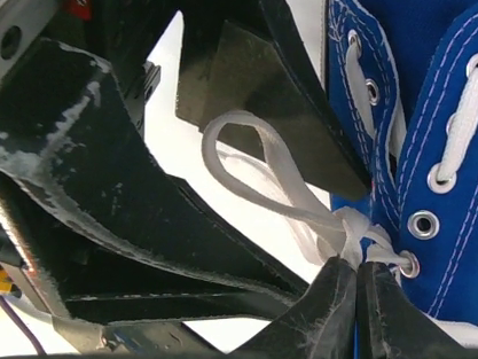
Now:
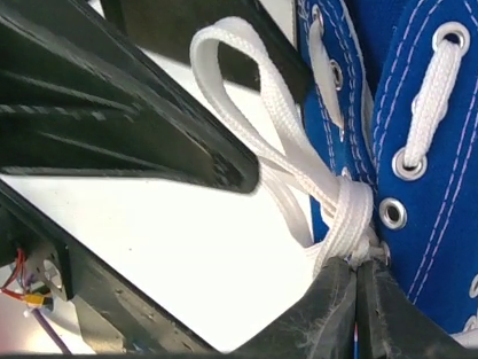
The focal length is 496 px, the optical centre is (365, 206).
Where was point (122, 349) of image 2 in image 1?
[101, 339]
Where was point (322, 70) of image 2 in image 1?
[359, 87]
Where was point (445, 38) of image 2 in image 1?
[477, 66]
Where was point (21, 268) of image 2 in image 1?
out of view
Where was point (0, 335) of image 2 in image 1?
out of view
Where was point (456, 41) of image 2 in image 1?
out of view
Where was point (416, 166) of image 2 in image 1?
[447, 181]
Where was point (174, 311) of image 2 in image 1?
hidden
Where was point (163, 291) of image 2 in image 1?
hidden
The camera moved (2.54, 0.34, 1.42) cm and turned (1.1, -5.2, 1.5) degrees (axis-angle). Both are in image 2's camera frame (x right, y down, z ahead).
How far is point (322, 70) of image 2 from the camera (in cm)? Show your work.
Match in image 1: (359, 87)
Lens distortion: small
Corrected for the turn = (359, 87) rotated by (-1.1, 5.2, -1.5) degrees = (401, 96)
Parallax in x = 401 - 322 = 79 px
Pixels from centre = 401 - 365 = 36 px
Depth = (focal length * move right - pixels from centre * move ahead) / parallax = (496 * 2.54 - 36 * 1.42) / 79 = (1259.84 - 51.12) / 79 = 1208.72 / 79 = 15.3 cm
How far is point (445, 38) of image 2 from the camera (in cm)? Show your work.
Match in image 1: (477, 66)
Lens distortion: small
Corrected for the turn = (477, 66) rotated by (-1.1, 5.2, -1.5) degrees = (521, 69)
Parallax in x = 521 - 445 = 76 px
Pixels from centre = 521 - 365 = 156 px
Depth = (focal length * move right - pixels from centre * move ahead) / parallax = (496 * 2.54 - 156 * 1.42) / 76 = (1259.84 - 221.52) / 76 = 1038.32 / 76 = 13.7 cm
